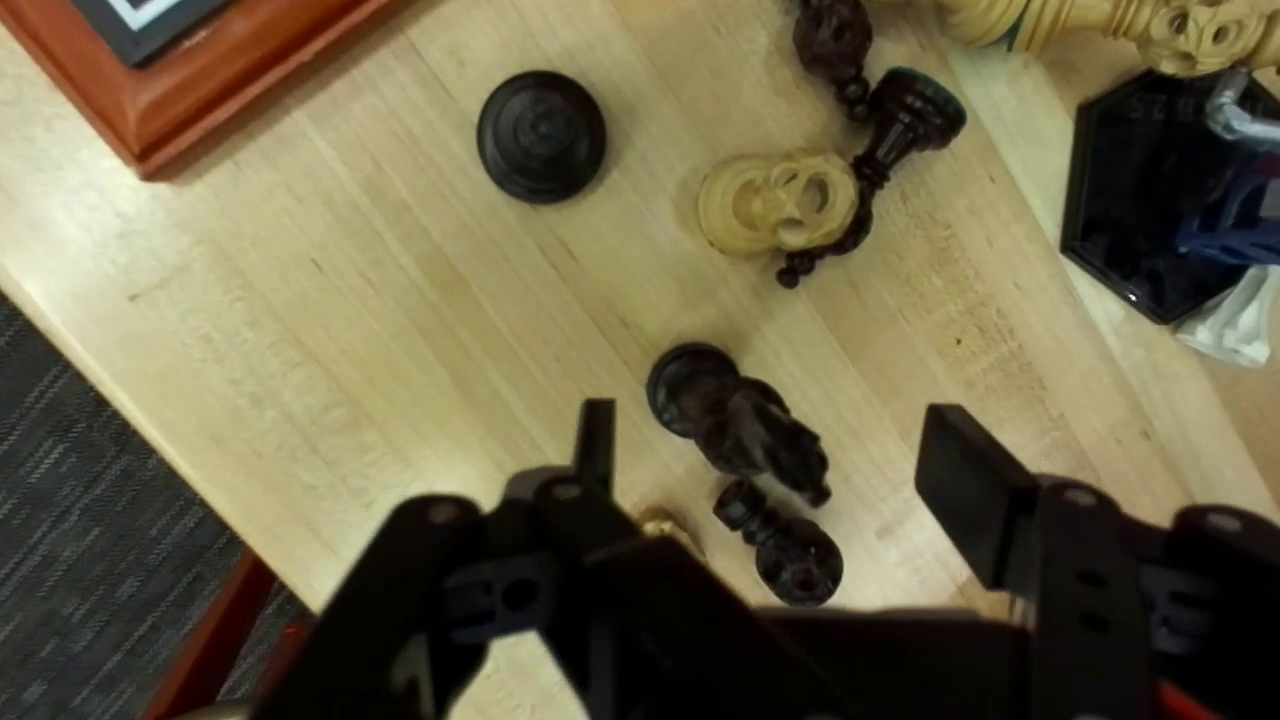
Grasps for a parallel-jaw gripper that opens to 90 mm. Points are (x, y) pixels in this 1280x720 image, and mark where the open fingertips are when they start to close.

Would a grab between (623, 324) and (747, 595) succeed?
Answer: No

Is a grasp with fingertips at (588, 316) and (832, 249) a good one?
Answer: No

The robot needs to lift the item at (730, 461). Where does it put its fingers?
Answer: [[702, 485], [808, 372]]

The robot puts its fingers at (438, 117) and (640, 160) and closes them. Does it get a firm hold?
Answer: Yes

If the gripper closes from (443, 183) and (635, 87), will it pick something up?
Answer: Yes

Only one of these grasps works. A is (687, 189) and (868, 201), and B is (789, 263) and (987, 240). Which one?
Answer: A

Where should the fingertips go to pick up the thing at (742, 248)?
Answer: [[763, 123], [773, 286]]

